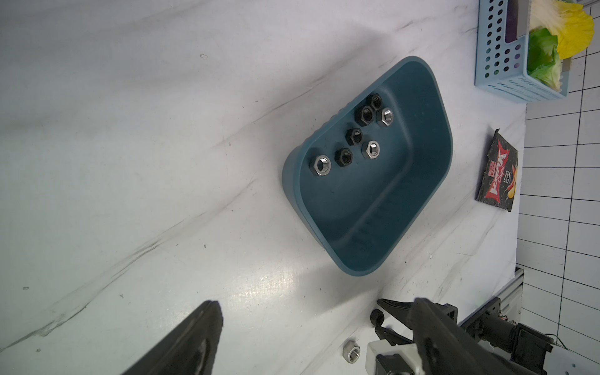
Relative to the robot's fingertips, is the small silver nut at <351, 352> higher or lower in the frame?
Lower.
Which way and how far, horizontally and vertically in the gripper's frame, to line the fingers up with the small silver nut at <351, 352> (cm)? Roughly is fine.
Right: 6 centimetres; down: 26 centimetres.
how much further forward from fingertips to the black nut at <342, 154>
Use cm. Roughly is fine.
21 centimetres.
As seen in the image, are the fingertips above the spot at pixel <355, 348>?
Yes.
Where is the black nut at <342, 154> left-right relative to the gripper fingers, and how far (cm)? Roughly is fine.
Right: 4 centimetres.
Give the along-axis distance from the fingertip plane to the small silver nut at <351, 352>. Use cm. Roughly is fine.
12 centimetres.
